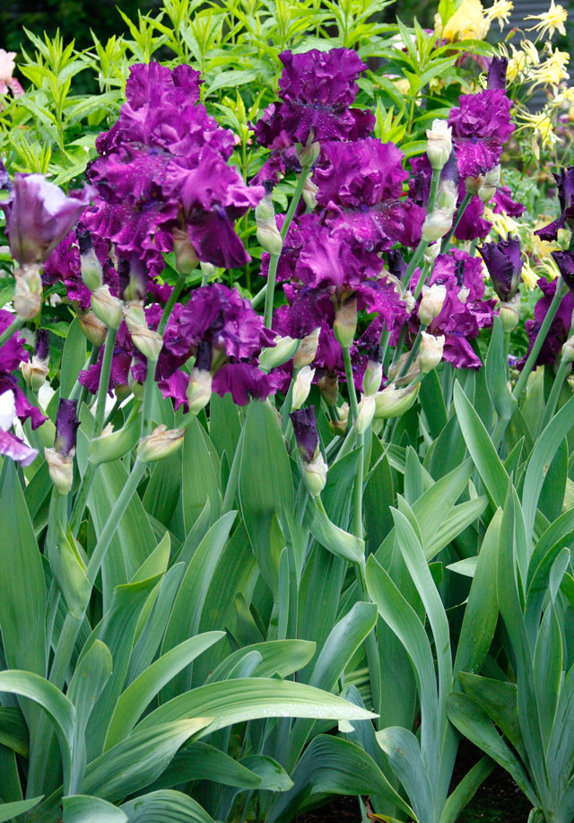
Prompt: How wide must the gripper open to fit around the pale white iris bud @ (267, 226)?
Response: 1.7 cm

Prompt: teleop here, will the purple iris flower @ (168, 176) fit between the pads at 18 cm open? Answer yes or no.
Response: yes

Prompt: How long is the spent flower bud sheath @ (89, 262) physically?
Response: 4.9 cm

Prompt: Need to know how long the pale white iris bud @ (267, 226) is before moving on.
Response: 5.0 cm

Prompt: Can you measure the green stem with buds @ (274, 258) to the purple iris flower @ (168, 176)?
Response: 23.3 cm

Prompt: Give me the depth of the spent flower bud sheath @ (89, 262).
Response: 102.3 cm

